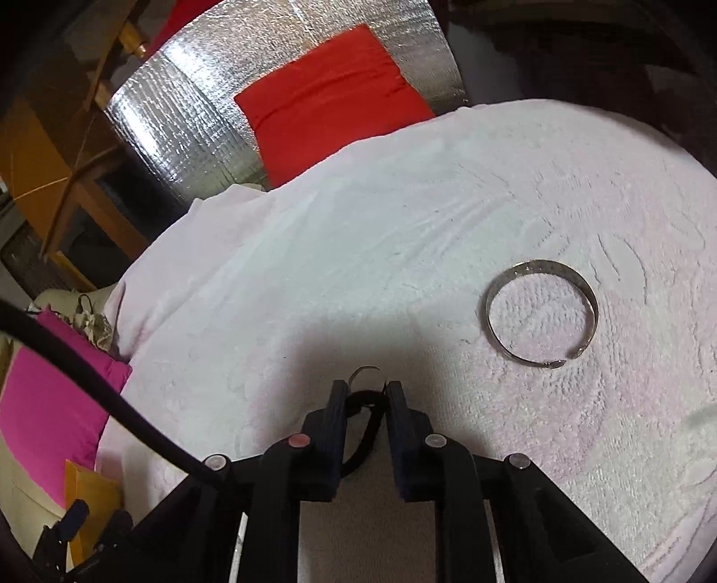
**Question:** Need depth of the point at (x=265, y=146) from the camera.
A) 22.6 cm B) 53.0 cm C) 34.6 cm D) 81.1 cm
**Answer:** B)

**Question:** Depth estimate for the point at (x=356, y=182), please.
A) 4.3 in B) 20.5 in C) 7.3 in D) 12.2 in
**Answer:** D)

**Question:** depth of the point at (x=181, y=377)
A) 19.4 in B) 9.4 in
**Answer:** B)

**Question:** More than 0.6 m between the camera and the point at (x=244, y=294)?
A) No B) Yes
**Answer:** A)

